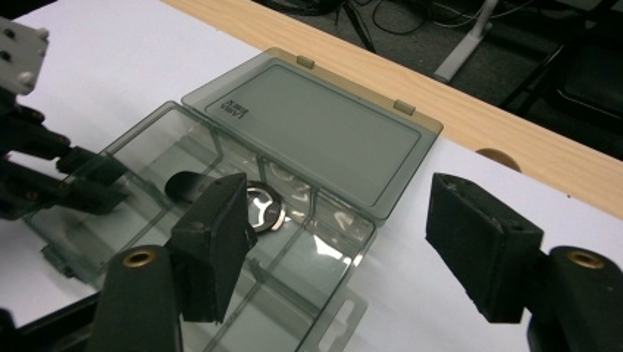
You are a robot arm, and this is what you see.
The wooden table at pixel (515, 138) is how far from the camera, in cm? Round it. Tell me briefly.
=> The wooden table at pixel (515, 138) lies at roughly 33 cm from the camera.
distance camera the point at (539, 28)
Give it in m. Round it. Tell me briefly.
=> From the lens, the point at (539, 28) is about 1.52 m away.
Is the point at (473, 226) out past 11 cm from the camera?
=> no
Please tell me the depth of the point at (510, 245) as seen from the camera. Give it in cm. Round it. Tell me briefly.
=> Along the camera's viewing axis, the point at (510, 245) is 7 cm out.
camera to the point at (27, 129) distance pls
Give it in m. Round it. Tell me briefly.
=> The camera sees the point at (27, 129) at a depth of 0.21 m.
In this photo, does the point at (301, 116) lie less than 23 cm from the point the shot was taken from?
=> no
